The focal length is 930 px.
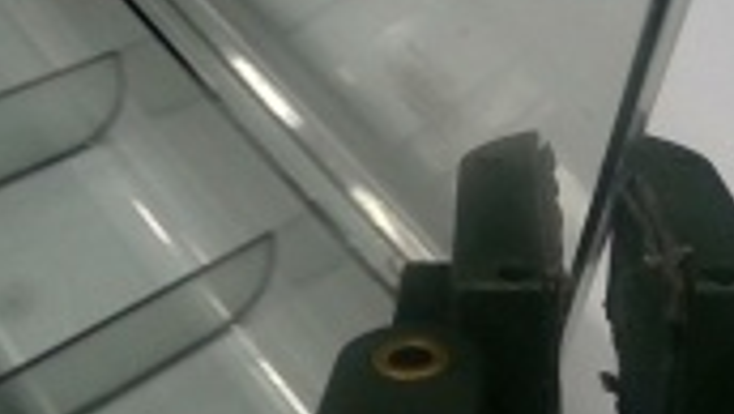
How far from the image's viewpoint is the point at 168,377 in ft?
0.62

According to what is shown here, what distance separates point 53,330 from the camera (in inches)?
7.58

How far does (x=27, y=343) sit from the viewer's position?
0.19 meters

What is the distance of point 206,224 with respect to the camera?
0.21 m

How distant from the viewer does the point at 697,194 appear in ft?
0.29

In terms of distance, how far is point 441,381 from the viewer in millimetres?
69

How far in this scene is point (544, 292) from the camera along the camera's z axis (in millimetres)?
76

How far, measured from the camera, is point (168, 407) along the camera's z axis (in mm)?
184

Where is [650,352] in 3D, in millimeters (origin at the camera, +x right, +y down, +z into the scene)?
(26, 13, 82)

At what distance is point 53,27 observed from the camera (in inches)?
9.69
